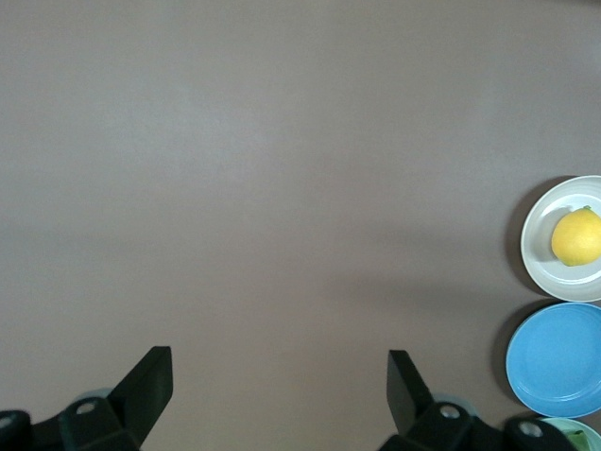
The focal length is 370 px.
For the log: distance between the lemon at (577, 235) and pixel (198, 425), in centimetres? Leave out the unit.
67.8
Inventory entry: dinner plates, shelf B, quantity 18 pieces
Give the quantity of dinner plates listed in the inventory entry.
The entry lists 18 pieces.
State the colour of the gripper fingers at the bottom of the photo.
The gripper fingers are black.
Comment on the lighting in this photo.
Soft and slightly dim
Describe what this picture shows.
A robot gripper's black fingers reach in at the bottom over a plain greyish surface, with a yellow lemon on a white plate, a blue plate and part of a pale green dish along the right side.
